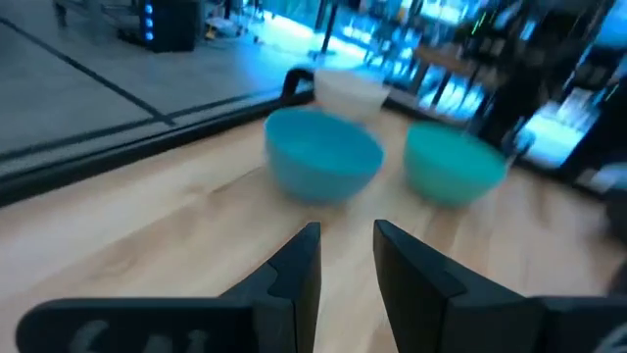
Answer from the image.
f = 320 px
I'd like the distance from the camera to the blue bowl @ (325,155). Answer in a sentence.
The z-distance from the camera to the blue bowl @ (325,155) is 45.0 cm.

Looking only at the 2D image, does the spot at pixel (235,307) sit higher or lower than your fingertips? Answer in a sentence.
The spot at pixel (235,307) is lower in the 2D image.

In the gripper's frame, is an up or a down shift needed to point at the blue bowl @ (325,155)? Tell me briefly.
Shift down.

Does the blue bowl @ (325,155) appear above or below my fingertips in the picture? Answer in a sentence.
In the picture, the blue bowl @ (325,155) is above the fingertips.

